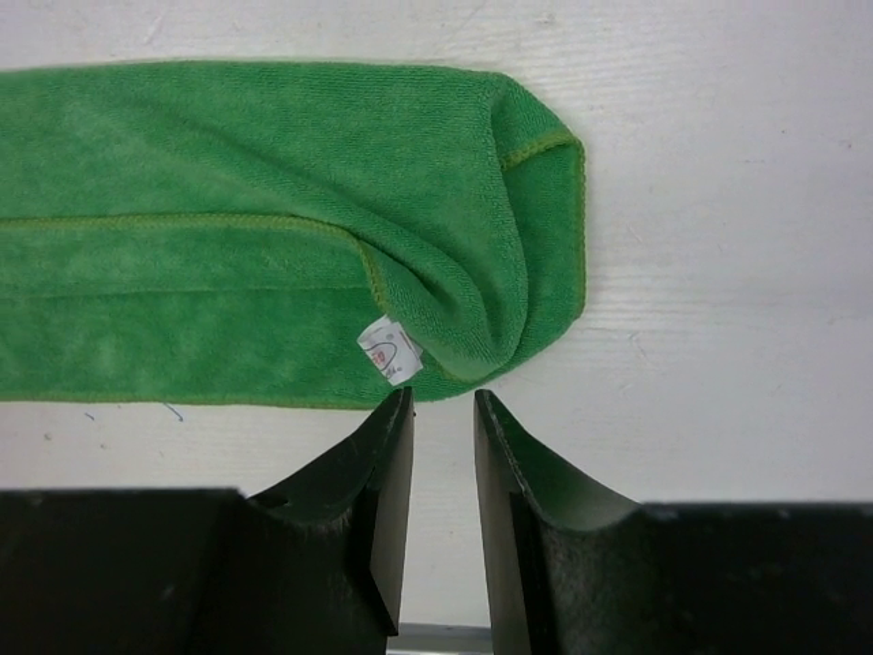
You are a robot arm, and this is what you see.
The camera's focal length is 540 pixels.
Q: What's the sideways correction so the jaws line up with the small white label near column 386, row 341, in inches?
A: Looks like 0.9 inches to the left.
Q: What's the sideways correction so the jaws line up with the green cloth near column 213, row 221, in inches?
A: Looks like 4.0 inches to the left.
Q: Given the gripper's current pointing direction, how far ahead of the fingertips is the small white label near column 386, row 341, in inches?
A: Still 2.1 inches.
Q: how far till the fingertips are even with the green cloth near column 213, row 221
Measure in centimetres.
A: 10.8 centimetres ahead.
